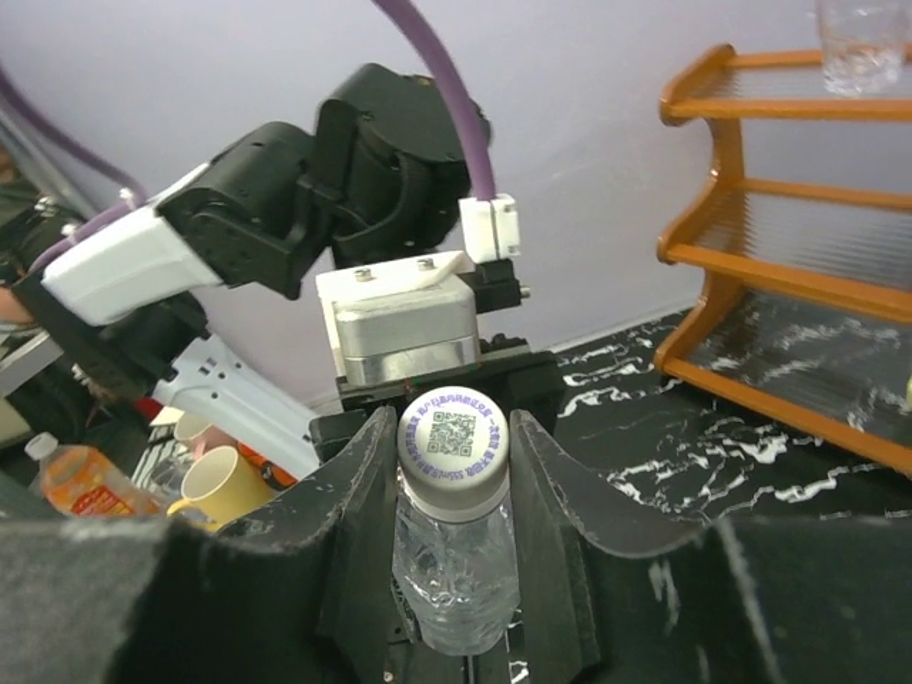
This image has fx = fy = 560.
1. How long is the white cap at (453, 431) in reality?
Maybe 34 mm.
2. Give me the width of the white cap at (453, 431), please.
Around 21 mm across.
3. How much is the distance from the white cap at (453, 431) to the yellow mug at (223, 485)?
My estimate is 623 mm.
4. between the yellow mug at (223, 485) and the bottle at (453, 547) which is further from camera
The yellow mug lies farther out.
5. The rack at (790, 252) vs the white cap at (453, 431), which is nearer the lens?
That's the white cap.
